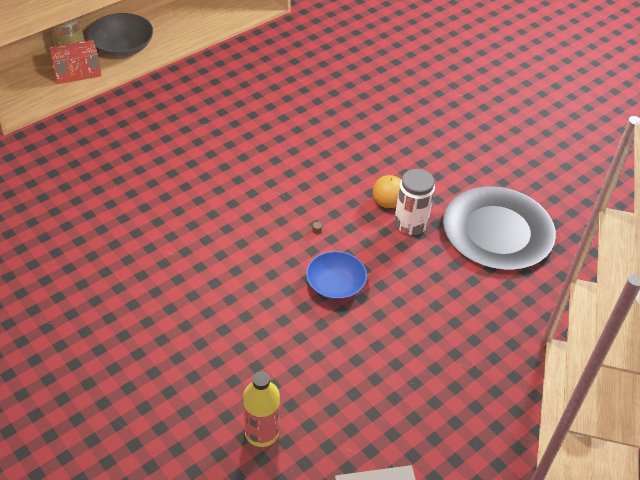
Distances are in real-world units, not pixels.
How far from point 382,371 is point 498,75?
40.71 inches

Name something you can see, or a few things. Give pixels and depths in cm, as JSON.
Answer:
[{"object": "bowl", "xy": [336, 274], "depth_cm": 192.6}, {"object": "jar", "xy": [414, 202], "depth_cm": 193.0}]

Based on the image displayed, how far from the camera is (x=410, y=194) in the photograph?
6.308ft

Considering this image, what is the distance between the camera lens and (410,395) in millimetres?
1735

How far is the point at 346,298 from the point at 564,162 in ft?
2.329

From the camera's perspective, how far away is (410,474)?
158.5 centimetres

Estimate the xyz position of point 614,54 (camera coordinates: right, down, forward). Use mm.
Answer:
(837, -527, 2508)

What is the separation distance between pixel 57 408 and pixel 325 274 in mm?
618

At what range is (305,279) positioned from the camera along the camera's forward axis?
191.8 centimetres

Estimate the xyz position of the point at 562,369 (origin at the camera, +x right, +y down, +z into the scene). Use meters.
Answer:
(0.490, 0.262, 1.783)

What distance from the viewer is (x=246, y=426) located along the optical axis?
162.1 centimetres

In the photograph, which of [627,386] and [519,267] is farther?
[519,267]

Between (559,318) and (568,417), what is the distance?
37.5cm

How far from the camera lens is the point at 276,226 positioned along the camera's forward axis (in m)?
2.018

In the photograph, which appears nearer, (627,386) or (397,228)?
(627,386)

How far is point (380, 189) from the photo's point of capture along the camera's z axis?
202.6 centimetres

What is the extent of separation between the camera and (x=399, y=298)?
1.894 m

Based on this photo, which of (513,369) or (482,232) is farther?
(482,232)
